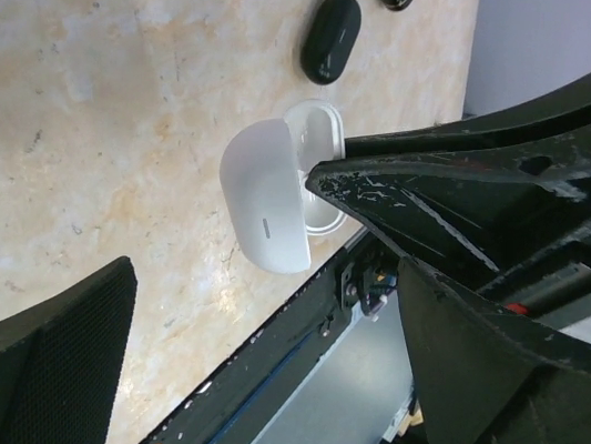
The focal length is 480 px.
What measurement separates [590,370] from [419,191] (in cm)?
11.7

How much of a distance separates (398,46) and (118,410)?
398 mm

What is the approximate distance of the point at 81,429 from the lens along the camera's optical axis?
0.10 metres

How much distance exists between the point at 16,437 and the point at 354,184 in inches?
5.45

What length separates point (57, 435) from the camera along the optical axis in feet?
0.30

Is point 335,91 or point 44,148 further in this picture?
point 335,91

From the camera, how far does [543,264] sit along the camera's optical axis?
0.550 feet

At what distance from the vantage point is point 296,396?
516mm

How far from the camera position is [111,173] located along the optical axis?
243 mm

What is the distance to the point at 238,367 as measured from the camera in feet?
1.34

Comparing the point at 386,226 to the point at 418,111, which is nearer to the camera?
the point at 386,226

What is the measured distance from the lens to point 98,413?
0.373ft

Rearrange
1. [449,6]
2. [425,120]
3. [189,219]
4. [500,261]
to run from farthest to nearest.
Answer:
1. [425,120]
2. [449,6]
3. [189,219]
4. [500,261]

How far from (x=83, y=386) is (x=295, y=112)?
114 millimetres

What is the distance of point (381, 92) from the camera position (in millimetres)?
470

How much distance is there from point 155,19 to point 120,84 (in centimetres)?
3.9

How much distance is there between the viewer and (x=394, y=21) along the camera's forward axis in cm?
44.3

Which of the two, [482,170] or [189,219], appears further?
[189,219]

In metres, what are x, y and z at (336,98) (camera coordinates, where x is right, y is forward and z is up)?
(0.034, 0.404, 0.104)

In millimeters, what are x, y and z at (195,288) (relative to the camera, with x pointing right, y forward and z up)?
(-69, 330, -45)

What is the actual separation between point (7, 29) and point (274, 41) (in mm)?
174

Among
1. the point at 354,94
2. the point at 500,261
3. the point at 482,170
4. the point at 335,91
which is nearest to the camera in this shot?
the point at 482,170

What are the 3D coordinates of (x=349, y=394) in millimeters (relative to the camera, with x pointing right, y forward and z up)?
(72, 654, -231)
